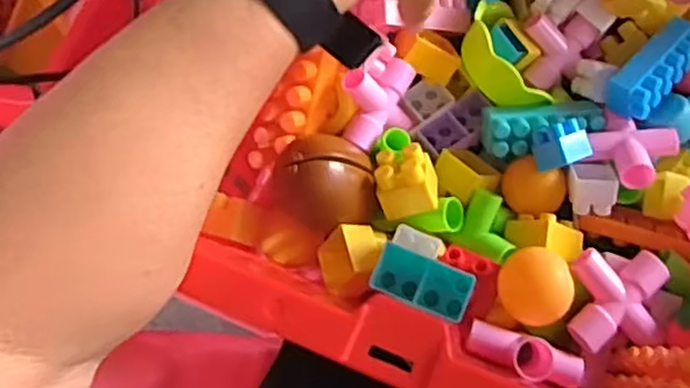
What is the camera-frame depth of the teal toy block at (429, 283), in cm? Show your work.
Edges: (377, 262), (470, 302)
Physical size across the view ≈ 5.0 cm
Apparent size = √((470 − 377)² + (302 − 262)²) = 101 px
Focal length ≈ 710 px
Depth = focal length × physical size / apparent size = 710 × 5.0 / 101 = 35.1 cm
